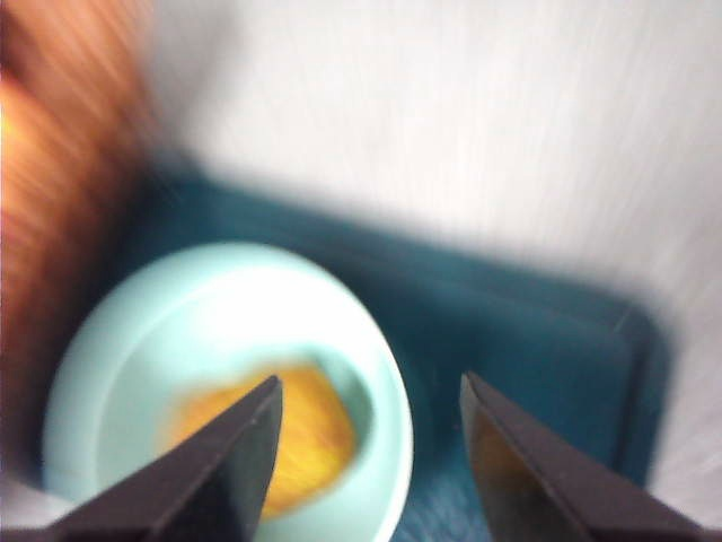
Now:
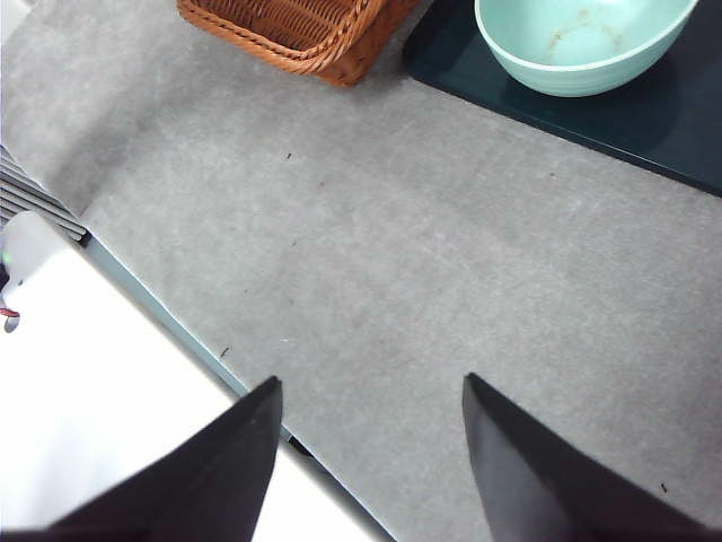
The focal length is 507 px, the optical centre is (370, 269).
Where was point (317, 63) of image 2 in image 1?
out of view
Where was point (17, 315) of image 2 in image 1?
out of view
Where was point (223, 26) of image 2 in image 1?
out of view
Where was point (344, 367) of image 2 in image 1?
out of view
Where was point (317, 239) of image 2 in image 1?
out of view
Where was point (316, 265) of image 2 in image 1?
out of view
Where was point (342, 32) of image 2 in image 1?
out of view
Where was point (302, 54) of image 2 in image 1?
out of view
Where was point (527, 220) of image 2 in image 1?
out of view
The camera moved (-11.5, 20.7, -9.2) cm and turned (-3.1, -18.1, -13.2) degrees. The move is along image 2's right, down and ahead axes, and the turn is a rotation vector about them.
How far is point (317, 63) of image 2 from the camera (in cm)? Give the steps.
In image 1: out of view, so can't triangulate
Depth by eye ≈ 33.3 cm
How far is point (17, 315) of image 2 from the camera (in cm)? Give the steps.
In image 1: out of view, so can't triangulate
Depth by eye ≈ 44.7 cm
